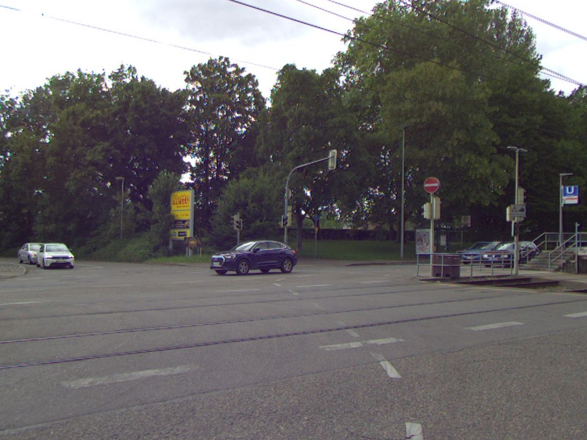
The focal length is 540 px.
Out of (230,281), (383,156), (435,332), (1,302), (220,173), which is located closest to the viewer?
(435,332)

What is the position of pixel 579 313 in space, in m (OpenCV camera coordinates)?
(5.05, 1.63, 10.62)

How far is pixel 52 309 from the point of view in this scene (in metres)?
8.63

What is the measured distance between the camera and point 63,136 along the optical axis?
160 ft

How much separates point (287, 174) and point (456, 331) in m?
33.7

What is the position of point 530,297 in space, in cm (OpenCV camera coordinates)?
(517, 165, 1297)

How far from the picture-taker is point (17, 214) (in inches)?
2058

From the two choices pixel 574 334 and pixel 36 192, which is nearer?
pixel 574 334

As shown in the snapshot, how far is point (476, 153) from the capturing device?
44.9 meters

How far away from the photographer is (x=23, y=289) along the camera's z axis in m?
11.7

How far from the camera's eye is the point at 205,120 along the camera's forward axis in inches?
1933

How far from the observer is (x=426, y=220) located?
45227mm

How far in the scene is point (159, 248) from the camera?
121ft

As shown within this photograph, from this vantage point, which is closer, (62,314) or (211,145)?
(62,314)

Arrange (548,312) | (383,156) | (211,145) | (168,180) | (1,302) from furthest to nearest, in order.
(383,156) → (211,145) → (168,180) → (548,312) → (1,302)

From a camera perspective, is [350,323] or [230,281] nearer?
[350,323]

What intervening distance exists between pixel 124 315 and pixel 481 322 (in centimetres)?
559

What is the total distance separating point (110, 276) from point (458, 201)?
41471mm

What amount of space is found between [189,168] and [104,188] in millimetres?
8223

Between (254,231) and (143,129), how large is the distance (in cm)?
1850

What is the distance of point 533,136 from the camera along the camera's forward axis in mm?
51665

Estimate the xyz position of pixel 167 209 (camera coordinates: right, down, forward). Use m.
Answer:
(-8.89, -0.72, 37.32)

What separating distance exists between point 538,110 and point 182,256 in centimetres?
3715
